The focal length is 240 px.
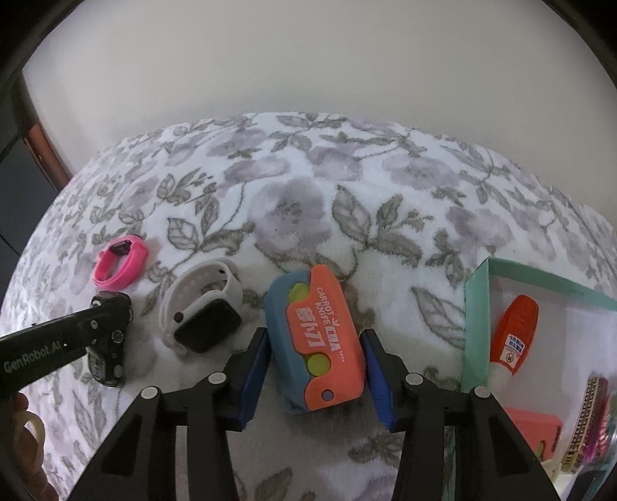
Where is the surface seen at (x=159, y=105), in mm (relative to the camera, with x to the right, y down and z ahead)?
(-314, -341, 318)

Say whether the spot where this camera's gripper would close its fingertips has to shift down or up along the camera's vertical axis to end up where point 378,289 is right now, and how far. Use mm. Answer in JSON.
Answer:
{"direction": "up", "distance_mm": 25}

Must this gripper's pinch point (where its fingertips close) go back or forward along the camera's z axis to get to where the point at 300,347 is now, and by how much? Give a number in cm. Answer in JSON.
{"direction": "back", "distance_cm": 2.9}

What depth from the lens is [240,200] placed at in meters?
0.190

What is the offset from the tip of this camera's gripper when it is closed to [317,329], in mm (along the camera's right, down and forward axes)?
(1, -10, -24)

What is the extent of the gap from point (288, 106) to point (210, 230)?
24.4 cm

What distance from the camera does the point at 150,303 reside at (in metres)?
0.148

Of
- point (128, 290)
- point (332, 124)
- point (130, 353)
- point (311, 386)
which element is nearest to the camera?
point (311, 386)

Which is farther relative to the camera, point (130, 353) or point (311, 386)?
point (130, 353)

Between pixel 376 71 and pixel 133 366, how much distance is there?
15.47 inches

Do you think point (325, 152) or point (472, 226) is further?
point (325, 152)

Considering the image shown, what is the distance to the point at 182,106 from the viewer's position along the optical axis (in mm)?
316

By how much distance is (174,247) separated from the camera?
0.172 meters

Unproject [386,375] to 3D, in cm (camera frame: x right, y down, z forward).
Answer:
(2.7, 3.9, 7.9)

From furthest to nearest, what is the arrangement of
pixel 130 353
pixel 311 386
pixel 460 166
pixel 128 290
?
pixel 460 166 > pixel 128 290 > pixel 130 353 > pixel 311 386

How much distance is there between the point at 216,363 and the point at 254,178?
0.162 metres

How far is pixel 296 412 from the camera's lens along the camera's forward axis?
0.096m

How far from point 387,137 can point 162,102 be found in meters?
0.438

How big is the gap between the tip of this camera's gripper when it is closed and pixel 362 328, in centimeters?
2.7

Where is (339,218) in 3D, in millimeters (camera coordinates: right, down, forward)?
(20, -39, 170)

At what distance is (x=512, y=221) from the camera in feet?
0.525

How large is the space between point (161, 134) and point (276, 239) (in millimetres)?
380

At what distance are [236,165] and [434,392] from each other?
0.809 ft

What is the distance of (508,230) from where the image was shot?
0.155 metres

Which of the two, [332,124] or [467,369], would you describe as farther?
[332,124]

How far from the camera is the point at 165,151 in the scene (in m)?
0.274

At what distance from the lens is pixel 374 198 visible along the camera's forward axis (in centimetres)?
17.7
